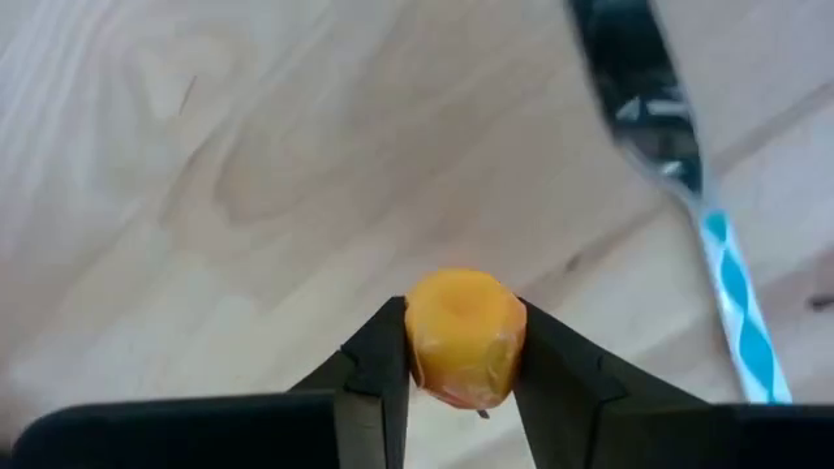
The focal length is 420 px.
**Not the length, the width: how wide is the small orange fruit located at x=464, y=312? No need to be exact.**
The small orange fruit located at x=464, y=312: about 2 centimeters.

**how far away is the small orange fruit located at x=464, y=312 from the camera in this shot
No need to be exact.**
Around 8 centimeters.

